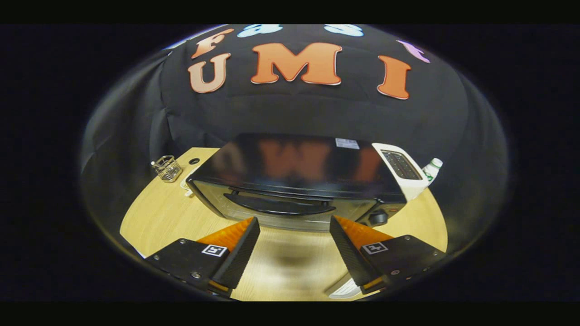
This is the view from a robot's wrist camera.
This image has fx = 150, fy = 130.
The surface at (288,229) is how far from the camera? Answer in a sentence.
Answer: The distance between the lens and the surface at (288,229) is 33.0 centimeters.
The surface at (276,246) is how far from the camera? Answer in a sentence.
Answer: The distance between the lens and the surface at (276,246) is 29.6 centimeters.
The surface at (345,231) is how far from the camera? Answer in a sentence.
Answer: The distance between the lens and the surface at (345,231) is 11.0 centimeters.
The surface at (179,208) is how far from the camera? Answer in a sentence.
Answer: The distance between the lens and the surface at (179,208) is 36.8 centimeters.
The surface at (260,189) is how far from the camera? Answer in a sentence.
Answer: The distance between the lens and the surface at (260,189) is 21.0 centimeters.
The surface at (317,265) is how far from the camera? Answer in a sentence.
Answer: The distance between the lens and the surface at (317,265) is 25.5 centimeters.
